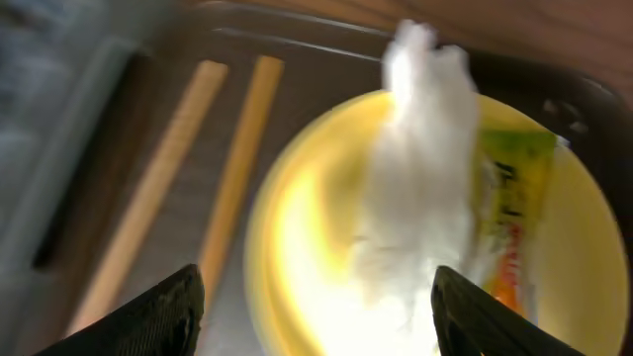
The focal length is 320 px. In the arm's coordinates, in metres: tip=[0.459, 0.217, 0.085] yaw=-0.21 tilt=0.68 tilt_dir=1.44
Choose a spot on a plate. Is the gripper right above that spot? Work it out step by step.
Plate: at (298, 258)
Where the gripper would land: (323, 278)
Error right in the picture ≈ -0.014 m
Error up in the picture ≈ 0.010 m
Picture right, in the arm's axes = (cos(yaw), sin(yaw)) = (cos(-0.21), sin(-0.21)) = (0.978, -0.208)
Picture up, in the arm's axes = (-sin(yaw), cos(yaw)) = (0.208, 0.978)
Move = error right × picture right + error up × picture up = -0.014 × (0.978, -0.208) + 0.010 × (0.208, 0.978) = (-0.012, 0.013) m
New position = tip + move = (0.459, 0.217) + (-0.012, 0.013) = (0.447, 0.230) m
Distance to move = √((-0.012)² + 0.013²) = 0.018 m
Lined up (within 0.02 m)? 0.018 < 0.02, so yes
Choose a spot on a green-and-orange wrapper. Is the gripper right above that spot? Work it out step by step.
Green-and-orange wrapper: at (514, 218)
Where the gripper would land: (323, 278)
Error right in the picture ≈ 0.104 m
Error up in the picture ≈ 0.032 m
Picture right, in the arm's axes = (cos(yaw), sin(yaw)) = (cos(-0.21), sin(-0.21)) = (0.978, -0.208)
Picture up, in the arm's axes = (-sin(yaw), cos(yaw)) = (0.208, 0.978)
Move = error right × picture right + error up × picture up = 0.104 × (0.978, -0.208) + 0.032 × (0.208, 0.978) = (0.108, 0.010) m
New position = tip + move = (0.459, 0.217) + (0.108, 0.010) = (0.567, 0.227) m
Distance to move = √(0.108² + 0.010²) = 0.108 m
Lined up (within 0.02 m)? 0.108 ≥ 0.02, so no
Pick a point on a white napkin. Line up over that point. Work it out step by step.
White napkin: at (415, 199)
Where the gripper would land: (323, 278)
Error right in the picture ≈ 0.050 m
Error up in the picture ≈ 0.041 m
Picture right, in the arm's axes = (cos(yaw), sin(yaw)) = (cos(-0.21), sin(-0.21)) = (0.978, -0.208)
Picture up, in the arm's axes = (-sin(yaw), cos(yaw)) = (0.208, 0.978)
Move = error right × picture right + error up × picture up = 0.050 × (0.978, -0.208) + 0.041 × (0.208, 0.978) = (0.057, 0.030) m
New position = tip + move = (0.459, 0.217) + (0.057, 0.030) = (0.516, 0.247) m
Distance to move = √(0.057² + 0.030²) = 0.064 m
Lined up before moving (within 0.02 m)? 0.064 ≥ 0.02, so no
